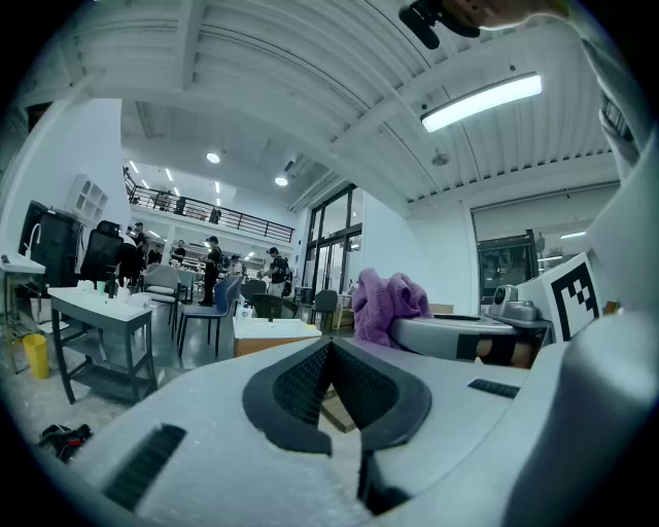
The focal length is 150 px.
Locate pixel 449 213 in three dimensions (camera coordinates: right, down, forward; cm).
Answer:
(212.8, -81.2, 228.1)

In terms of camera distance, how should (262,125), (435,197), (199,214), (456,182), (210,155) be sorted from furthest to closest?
(199,214)
(210,155)
(435,197)
(456,182)
(262,125)

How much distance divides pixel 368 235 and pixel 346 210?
6.067 feet

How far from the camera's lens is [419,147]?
5.276 ft

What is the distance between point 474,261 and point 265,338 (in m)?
2.833

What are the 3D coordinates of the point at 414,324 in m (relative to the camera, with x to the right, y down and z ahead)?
(0.072, 0.055, 0.116)

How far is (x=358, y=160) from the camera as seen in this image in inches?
78.17

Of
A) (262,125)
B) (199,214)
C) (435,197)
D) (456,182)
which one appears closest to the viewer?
(262,125)

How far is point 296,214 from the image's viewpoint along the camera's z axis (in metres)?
7.439

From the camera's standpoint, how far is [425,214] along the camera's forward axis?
265.8 cm

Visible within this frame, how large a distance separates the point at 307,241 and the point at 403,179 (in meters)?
4.988

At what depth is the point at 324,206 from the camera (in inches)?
251.07

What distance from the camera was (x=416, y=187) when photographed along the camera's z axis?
2.408m

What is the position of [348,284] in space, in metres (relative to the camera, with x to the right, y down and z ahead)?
(0.576, 0.719, 4.407)

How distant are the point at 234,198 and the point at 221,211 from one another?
781mm

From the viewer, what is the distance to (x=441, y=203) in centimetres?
241.8

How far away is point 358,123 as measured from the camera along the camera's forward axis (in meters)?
1.360

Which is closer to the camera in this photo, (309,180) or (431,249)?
(431,249)

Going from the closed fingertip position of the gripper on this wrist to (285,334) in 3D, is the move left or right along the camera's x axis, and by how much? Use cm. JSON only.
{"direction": "left", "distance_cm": 30.9}

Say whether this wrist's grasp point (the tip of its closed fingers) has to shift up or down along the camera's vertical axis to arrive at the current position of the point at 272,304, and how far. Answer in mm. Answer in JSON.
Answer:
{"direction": "down", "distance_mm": 334}

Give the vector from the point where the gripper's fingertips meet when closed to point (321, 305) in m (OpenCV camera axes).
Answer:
(-0.131, 0.785, 2.675)

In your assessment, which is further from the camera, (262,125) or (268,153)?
(268,153)

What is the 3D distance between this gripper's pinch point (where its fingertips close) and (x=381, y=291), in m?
0.058

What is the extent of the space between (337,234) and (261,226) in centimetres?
358.6

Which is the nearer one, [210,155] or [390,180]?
[390,180]

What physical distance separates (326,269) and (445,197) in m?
4.018

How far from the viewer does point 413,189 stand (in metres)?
2.485
